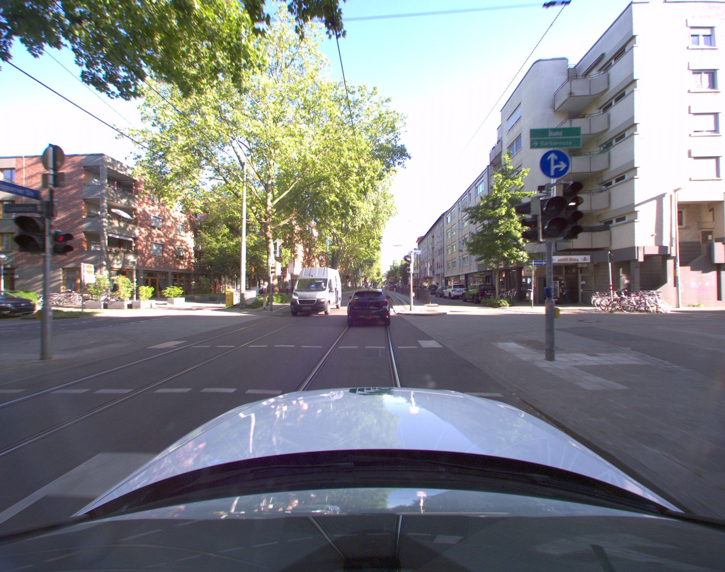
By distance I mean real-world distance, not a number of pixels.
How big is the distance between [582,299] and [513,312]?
31.1 feet

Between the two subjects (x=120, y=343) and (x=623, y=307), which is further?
(x=623, y=307)

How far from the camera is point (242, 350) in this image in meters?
6.51

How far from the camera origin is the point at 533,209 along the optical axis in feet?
18.4

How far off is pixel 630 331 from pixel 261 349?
11.0 meters

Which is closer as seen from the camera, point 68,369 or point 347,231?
point 68,369

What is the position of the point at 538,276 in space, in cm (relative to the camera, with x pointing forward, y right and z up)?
(2131, 1342, 59)

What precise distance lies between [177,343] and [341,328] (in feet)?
16.2

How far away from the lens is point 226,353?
6412 mm

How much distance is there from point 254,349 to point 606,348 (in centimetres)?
824

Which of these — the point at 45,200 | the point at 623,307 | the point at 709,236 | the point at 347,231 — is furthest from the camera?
the point at 347,231

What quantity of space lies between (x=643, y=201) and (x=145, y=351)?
2564 cm

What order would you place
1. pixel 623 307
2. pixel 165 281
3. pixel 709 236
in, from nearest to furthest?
pixel 623 307, pixel 709 236, pixel 165 281

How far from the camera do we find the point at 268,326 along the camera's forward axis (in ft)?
34.9

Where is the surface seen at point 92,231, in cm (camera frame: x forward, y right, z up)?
(2507, -2545, 487)

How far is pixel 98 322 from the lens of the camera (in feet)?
41.1

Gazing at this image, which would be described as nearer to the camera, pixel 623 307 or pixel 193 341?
pixel 193 341

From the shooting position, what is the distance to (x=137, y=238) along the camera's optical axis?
93.9 feet

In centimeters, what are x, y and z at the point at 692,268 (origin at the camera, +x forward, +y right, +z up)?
(1683, 2013, 99)

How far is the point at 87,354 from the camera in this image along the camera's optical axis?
20.9 feet

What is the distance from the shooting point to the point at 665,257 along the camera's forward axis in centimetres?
1706

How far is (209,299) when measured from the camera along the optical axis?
26.6 metres

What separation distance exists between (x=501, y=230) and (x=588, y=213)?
8.27 meters
